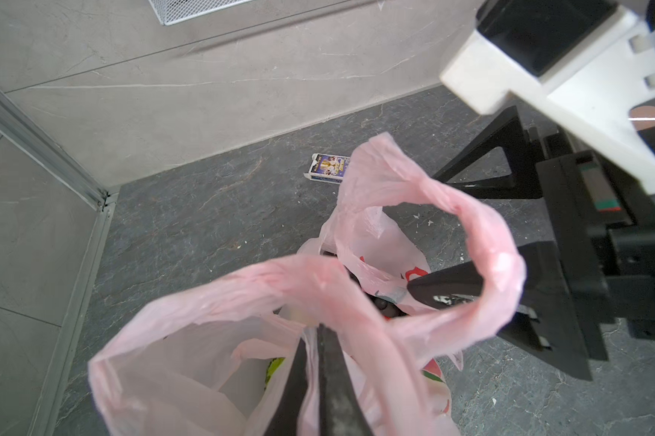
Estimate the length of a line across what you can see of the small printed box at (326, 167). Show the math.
Real size ≈ 6.2 cm
Endpoints: (325, 182), (328, 154)
Size in the image = √((328 − 325)² + (182 − 154)²) = 28 px
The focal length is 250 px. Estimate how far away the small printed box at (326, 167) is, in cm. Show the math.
Distance from the camera = focal length × real size ÷ size in the image = 250 × 6.2 ÷ 28 = 55.4 cm
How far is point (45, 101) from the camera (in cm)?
47.8
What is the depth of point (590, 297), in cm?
8.8
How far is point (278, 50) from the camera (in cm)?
53.8
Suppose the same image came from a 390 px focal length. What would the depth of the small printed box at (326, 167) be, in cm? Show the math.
Distance from the camera = focal length × real size ÷ size in the image = 390 × 6.2 ÷ 28 = 86.4 cm
